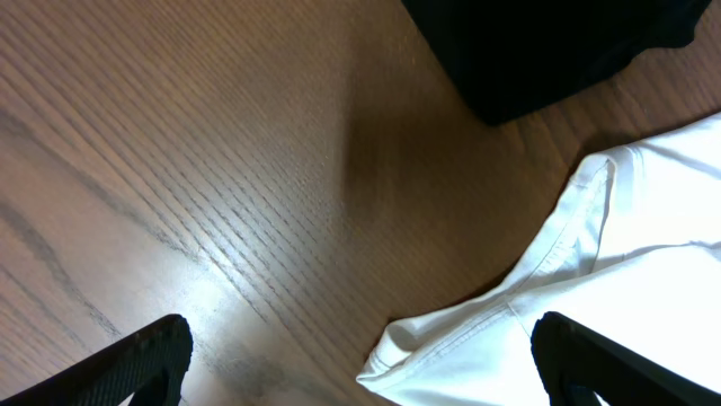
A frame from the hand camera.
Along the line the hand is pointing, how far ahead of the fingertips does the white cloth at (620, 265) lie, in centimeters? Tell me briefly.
Close to 11.0 centimetres.
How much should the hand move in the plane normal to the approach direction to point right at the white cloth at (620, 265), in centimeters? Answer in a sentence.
Shift 15.5 centimetres right and 5.8 centimetres down.
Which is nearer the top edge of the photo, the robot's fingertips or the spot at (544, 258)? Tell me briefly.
The spot at (544, 258) is closer to the top edge than the robot's fingertips.
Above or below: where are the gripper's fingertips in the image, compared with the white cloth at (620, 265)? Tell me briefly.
The gripper's fingertips appear below the white cloth at (620, 265) in the image.
